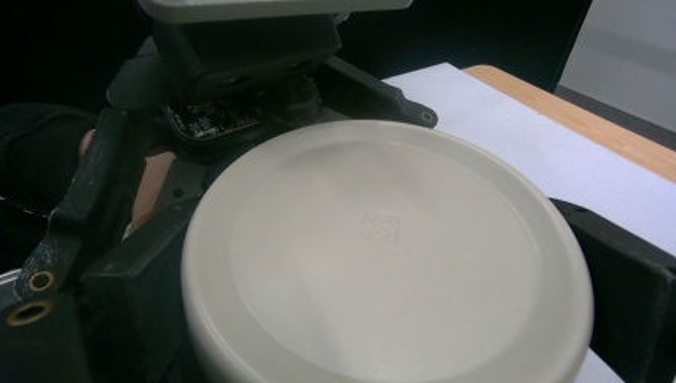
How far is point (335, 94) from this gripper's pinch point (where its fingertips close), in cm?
4.8

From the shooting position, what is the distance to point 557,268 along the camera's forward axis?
0.216 ft

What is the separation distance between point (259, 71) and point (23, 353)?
7.0 centimetres

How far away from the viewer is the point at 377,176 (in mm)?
83

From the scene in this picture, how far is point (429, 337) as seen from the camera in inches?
2.25

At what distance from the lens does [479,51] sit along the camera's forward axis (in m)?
1.225

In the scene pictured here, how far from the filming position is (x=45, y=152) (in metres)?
0.186

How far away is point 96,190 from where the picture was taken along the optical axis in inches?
3.48

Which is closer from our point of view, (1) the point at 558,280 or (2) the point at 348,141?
(1) the point at 558,280

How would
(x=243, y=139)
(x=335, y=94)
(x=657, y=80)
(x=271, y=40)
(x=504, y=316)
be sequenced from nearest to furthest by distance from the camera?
(x=504, y=316) < (x=271, y=40) < (x=243, y=139) < (x=335, y=94) < (x=657, y=80)

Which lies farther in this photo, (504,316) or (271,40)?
(271,40)

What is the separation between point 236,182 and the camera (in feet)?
0.254

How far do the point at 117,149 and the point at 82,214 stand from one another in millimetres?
20

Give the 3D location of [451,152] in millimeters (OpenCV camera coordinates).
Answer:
(29, -10, 89)

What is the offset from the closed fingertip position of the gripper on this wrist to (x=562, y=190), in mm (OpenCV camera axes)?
(234, -7, 260)

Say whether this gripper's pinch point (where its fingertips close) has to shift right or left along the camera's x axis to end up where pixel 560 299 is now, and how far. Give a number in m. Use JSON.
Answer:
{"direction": "right", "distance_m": 0.031}

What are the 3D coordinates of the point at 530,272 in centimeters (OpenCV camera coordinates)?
(3.7, 1.6, 6.6)

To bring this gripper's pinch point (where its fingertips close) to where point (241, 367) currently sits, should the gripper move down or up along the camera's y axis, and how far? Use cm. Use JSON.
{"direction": "down", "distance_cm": 2.0}

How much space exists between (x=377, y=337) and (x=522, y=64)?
1617 mm

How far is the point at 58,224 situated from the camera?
0.276 ft

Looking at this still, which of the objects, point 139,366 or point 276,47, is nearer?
point 139,366

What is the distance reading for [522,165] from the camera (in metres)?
0.405

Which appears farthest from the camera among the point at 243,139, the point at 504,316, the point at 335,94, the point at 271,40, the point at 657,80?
the point at 657,80

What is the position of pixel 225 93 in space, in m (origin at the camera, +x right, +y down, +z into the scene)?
(-0.032, -0.028, 0.099)

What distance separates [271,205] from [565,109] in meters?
0.585

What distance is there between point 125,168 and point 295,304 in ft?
0.243

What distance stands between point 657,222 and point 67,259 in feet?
1.486
